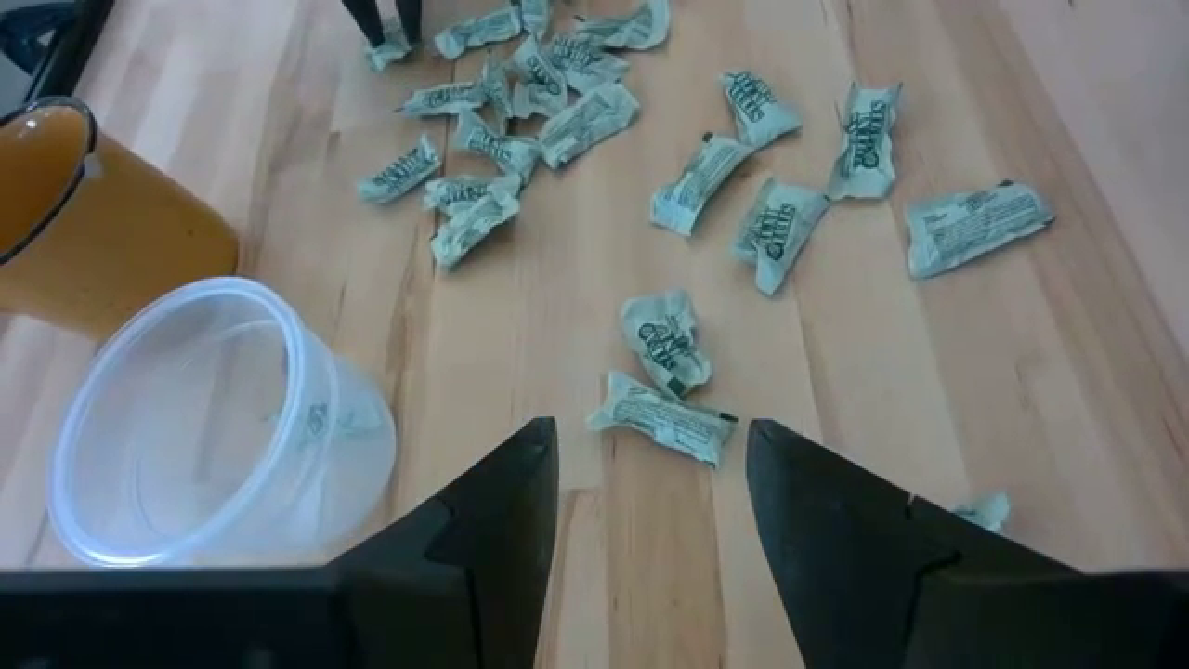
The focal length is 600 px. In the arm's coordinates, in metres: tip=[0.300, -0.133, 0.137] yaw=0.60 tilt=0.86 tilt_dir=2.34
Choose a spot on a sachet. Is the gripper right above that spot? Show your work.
Sachet: pixel (664, 419)
Spot straight below the gripper: (700, 556)
Error right in the image ≈ -0.009 m
Error up in the image ≈ 0.050 m
Image right, in the arm's axes = (cos(yaw), sin(yaw)) = (cos(0.60), sin(0.60)) = (0.825, 0.565)
Image up, in the arm's axes = (-sin(yaw), cos(yaw)) = (-0.565, 0.825)
Move = error right · image right + error up · image up = -0.009 · (0.825, 0.565) + 0.050 · (-0.565, 0.825) = (-0.036, 0.036) m
Goal = tip + move = (0.300, -0.133) + (-0.036, 0.036) = (0.264, -0.097) m
Distance to move = √((-0.036)² + 0.036²) = 0.051 m
Lined up (within 0.02 m)? 0.051 ≥ 0.02, so no
